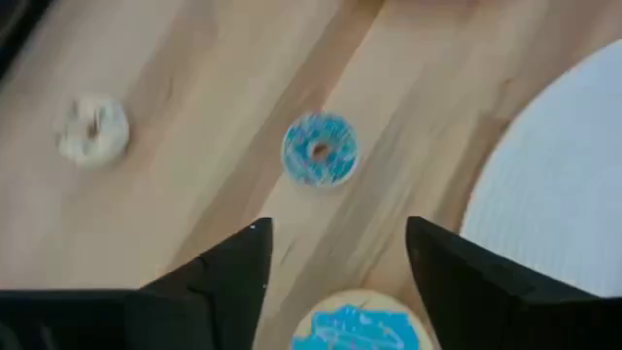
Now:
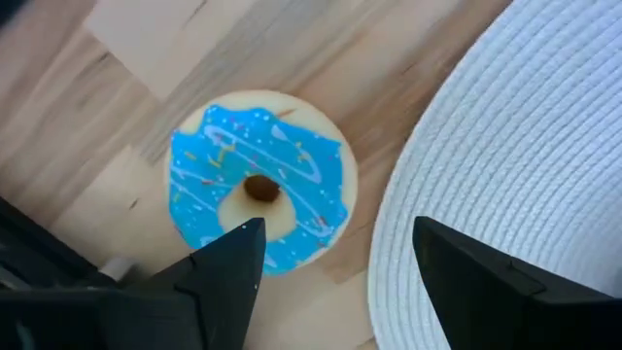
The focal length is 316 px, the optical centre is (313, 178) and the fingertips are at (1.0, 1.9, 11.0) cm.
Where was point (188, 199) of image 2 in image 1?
out of view
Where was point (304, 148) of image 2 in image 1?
[385, 324]
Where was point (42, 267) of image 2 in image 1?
out of view
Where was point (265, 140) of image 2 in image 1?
[358, 327]
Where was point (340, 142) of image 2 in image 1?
[406, 313]
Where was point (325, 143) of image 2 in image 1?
[396, 318]
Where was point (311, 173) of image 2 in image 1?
[395, 342]
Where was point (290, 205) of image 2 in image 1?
out of view
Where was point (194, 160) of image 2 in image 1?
out of view
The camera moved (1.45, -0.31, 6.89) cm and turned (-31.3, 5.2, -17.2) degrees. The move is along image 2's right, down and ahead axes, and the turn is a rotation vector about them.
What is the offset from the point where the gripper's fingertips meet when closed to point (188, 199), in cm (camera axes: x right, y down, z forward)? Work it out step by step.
Same point in image 1: out of view, so can't triangulate
Depth ~ 12.5 cm
Right of the camera = (x - centre x) * depth / focal length = (188 - 313) * 12.5 / 316 = -4.9 cm
Down from the camera = (y - centre y) * depth / focal length = (199 - 178) * 12.5 / 316 = 0.8 cm
Offset = (right, down, depth) - fingertips = (-4.9, 0.8, 12.5) - (1.0, 1.9, 11.0) = (-5.9, -1.1, 1.5) cm
Between the fingers? no
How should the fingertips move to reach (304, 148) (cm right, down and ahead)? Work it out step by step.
Same point in image 1: (385, 324)
Lens distortion: small
With the camera's turn undone = (385, 324) rotated by (31.3, -5.2, 17.2) degrees = (333, 152)
Parallax in x = 333 - 304 = 29 px
Pixels from centre = 333 - 313 = 20 px
Depth = (focal length * move right - pixels from centre * move ahead) / parallax = (316 * 1.45 - 20 * 6.89) / 29 = (458.2 - 137.8) / 29 = 320.4 / 29 = 11.0 cm
Right of the camera = (x - centre x) * depth / focal length = (304 - 313) * 11.0 / 316 = -0.3 cm
Down from the camera = (y - centre y) * depth / focal length = (148 - 178) * 11.0 / 316 = -1.0 cm
Offset = (right, down, depth) - fingertips = (-0.3, -1.0, 11.0) - (1.0, 1.9, 11.0) = (-1.3, -2.9, 0.0) cm
Between the fingers? no
